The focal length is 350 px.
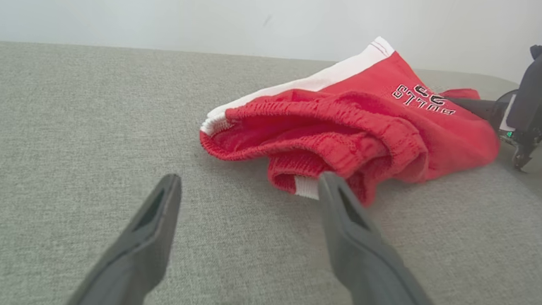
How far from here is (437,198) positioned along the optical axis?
0.260 metres

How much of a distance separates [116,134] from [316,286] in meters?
0.162

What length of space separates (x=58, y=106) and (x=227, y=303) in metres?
0.191

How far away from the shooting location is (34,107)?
9.28 inches

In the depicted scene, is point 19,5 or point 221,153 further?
point 19,5

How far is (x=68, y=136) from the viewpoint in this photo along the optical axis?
0.711 ft

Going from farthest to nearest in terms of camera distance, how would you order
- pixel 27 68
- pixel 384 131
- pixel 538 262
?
1. pixel 27 68
2. pixel 538 262
3. pixel 384 131

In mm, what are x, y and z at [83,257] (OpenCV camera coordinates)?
(-90, 50, 155)

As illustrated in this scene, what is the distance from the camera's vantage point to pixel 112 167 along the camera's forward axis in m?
0.204

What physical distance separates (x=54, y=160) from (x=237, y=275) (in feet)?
0.431

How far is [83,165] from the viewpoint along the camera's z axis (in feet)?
0.653

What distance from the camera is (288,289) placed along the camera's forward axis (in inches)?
6.75

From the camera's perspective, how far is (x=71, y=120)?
231 mm

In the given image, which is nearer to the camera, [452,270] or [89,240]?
[89,240]

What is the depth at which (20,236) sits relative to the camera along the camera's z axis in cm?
15.5

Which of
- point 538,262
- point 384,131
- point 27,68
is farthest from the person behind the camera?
point 27,68

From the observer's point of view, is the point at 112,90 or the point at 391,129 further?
the point at 112,90

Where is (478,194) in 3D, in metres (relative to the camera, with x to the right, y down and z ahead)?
(0.165, 0.033, 0.278)

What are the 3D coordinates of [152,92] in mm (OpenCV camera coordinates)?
(-100, -51, 287)

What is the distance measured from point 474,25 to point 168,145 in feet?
2.430

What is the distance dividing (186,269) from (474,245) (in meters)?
0.191

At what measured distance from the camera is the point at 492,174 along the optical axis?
1.012 ft

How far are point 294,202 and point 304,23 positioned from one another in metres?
0.461
